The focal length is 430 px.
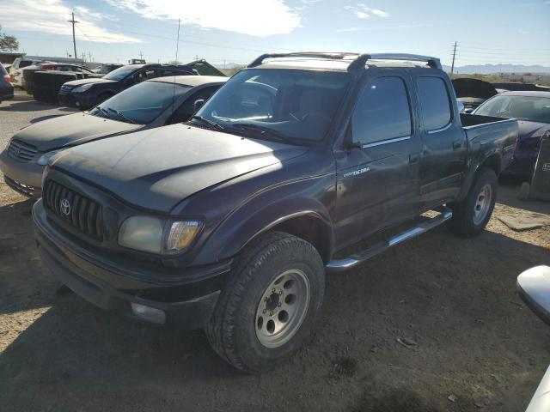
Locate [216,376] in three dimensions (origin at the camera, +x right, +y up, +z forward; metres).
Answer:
(-0.37, -1.08, 2.69)

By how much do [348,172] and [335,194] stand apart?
0.21 m

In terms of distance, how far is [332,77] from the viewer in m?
3.33

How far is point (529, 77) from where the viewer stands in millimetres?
66000

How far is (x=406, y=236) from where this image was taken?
3885 millimetres

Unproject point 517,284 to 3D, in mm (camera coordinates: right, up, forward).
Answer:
(976, -316, 1713)

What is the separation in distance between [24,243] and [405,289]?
12.5 ft

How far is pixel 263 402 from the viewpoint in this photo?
8.20 ft

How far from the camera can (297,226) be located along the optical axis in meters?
2.97

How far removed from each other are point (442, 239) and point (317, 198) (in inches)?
117

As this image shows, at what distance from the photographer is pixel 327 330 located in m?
3.24

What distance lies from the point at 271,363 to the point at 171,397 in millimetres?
626

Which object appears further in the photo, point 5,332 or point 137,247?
point 5,332

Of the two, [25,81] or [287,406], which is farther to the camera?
[25,81]

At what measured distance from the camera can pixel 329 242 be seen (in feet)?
9.98

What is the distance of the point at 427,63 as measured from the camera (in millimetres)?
4406

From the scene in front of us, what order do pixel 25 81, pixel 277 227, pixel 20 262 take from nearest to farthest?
pixel 277 227 < pixel 20 262 < pixel 25 81

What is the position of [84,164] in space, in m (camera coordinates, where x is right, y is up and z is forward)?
(-1.23, 0.27, 2.75)

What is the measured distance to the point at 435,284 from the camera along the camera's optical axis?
4.09 meters

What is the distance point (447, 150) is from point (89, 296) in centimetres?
342

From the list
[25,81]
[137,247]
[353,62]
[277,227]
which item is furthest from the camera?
[25,81]

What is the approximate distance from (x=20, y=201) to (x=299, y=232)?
429cm
